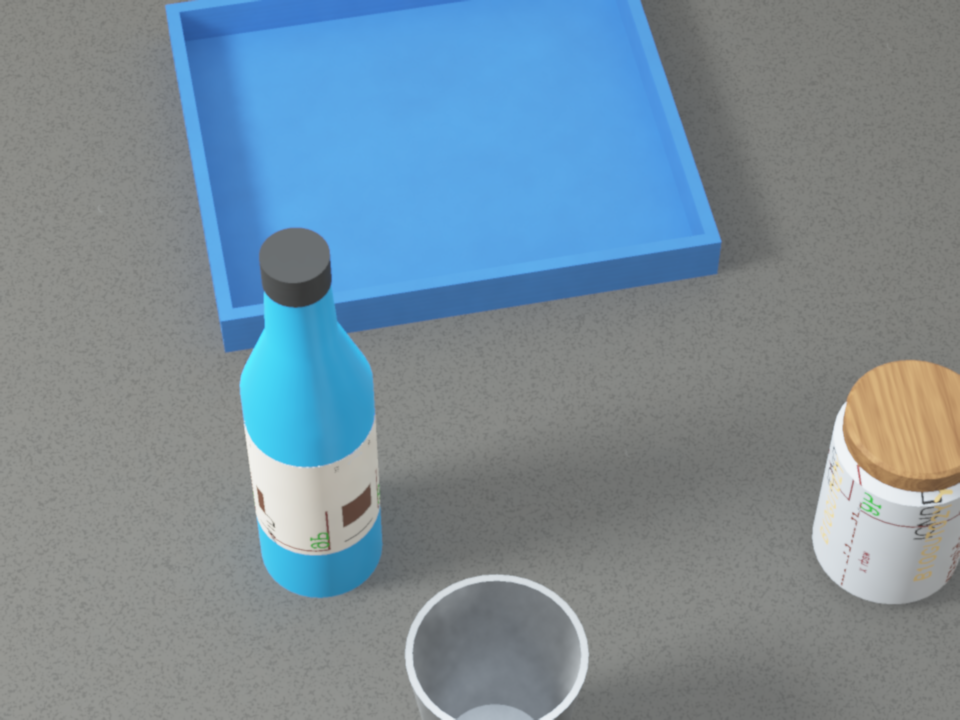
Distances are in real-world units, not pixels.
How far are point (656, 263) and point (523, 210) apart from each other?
3.41 inches

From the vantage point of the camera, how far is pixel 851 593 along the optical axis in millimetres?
1182

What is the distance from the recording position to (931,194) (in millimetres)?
1340

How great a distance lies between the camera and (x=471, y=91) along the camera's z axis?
4.530 feet

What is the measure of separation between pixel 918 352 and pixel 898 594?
0.16 m

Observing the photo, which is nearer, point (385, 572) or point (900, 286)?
point (385, 572)

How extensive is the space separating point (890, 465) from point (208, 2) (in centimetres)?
51.4

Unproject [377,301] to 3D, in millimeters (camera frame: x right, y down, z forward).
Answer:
(-54, -31, 1266)

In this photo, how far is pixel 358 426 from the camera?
3.570 ft

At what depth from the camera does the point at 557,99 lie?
137.7 cm

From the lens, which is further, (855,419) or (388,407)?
(388,407)

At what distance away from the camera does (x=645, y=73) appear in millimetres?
1373

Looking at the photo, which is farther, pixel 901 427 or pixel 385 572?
pixel 385 572

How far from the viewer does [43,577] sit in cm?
119.3

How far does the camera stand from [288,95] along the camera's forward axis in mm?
1378

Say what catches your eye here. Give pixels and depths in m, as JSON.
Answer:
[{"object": "jar", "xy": [893, 485], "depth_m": 1.104}]

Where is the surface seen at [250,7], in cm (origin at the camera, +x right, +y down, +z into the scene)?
(-13.2, -20.2, 139.2)

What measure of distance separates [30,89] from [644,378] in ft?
1.31
